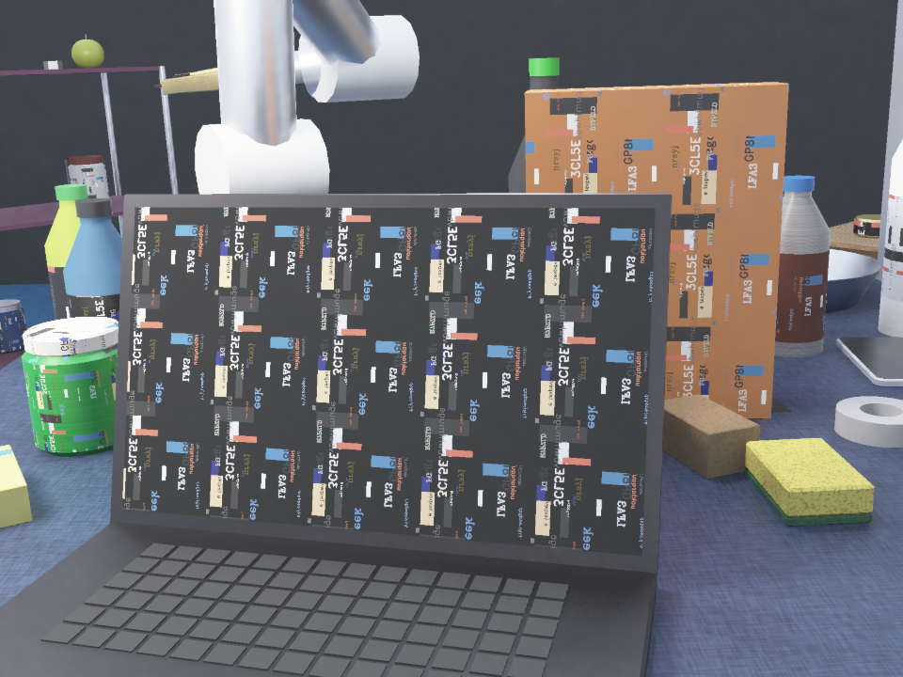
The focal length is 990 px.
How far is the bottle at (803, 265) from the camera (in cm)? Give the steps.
True size ≈ 18.0 cm
Edge pixels: (799, 356), (808, 176)
Size in the image = √((808 - 799)² + (356 - 176)²) = 180 px
Depth = focal length · true size / size in the image = 990 · 18.0 / 180 = 99.0 cm
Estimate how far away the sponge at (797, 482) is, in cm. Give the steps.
True size ≈ 7.7 cm
Edge pixels: (753, 484), (866, 479)
Size in the image = √((866 - 753)² + (484 - 479)²) = 113 px
Depth = focal length · true size / size in the image = 990 · 7.7 / 113 = 67.5 cm
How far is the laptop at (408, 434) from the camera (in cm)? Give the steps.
True size ≈ 35.8 cm
Edge pixels: (114, 434), (662, 434)
Size in the image = 662 - 114 = 548 px
Depth = focal length · true size / size in the image = 990 · 35.8 / 548 = 64.7 cm
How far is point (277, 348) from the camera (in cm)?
63.2
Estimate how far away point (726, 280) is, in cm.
80.9
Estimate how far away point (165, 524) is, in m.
0.650
